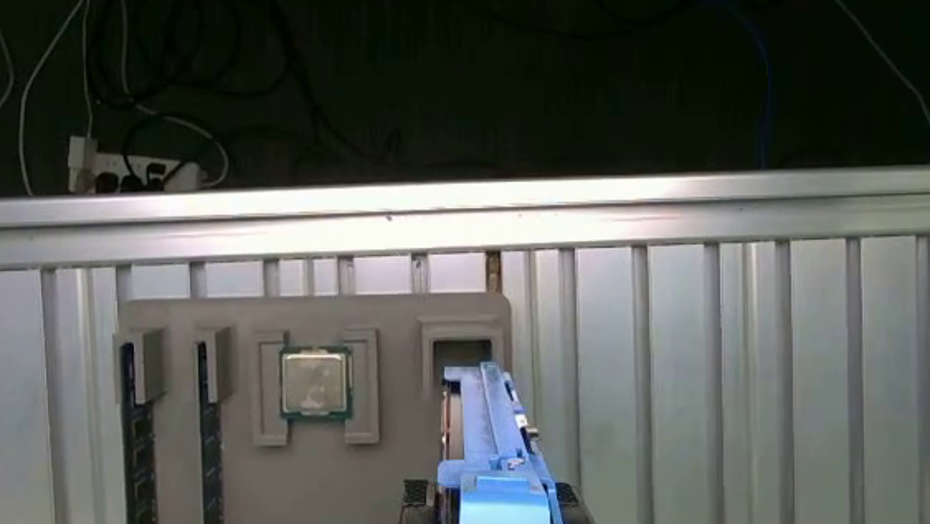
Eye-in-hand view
Q: Range to the processor chip near (316, 384)?
(A) 4.9 cm
(B) 33.3 cm
(C) 17.6 cm
(D) 9.3 cm
A: (B) 33.3 cm
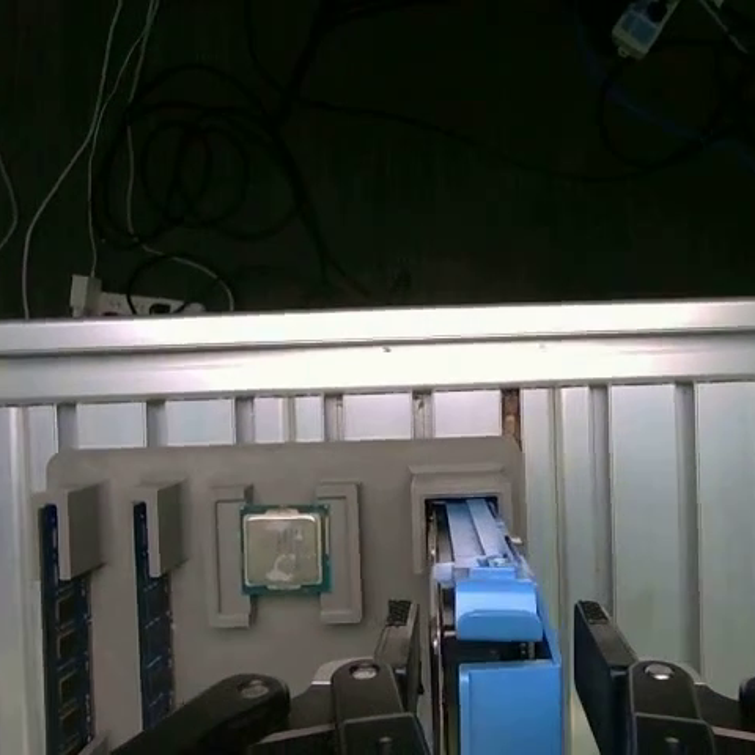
Q: Range to the processor chip near (283, 538)?
(A) 9.0 cm
(B) 43.3 cm
(C) 15.2 cm
(D) 25.7 cm
A: (D) 25.7 cm
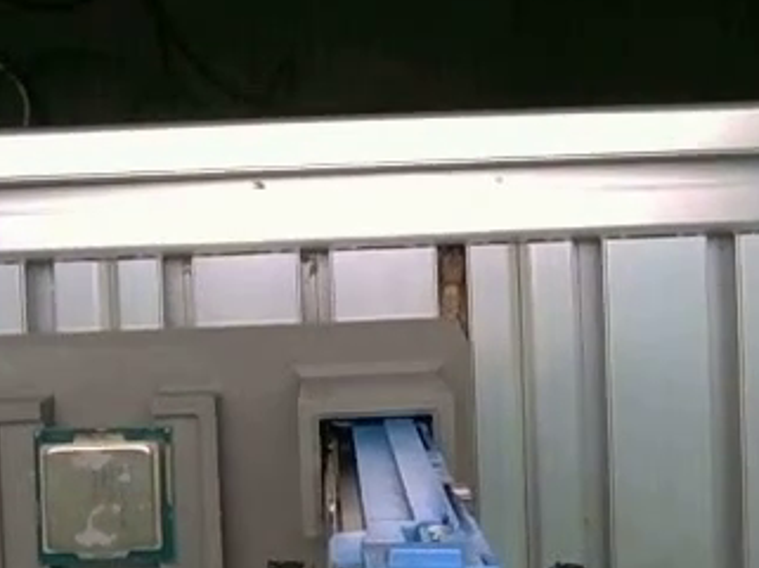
Q: Range to the processor chip near (105, 500)?
(A) 25.0 cm
(B) 12.0 cm
(C) 5.8 cm
A: (A) 25.0 cm
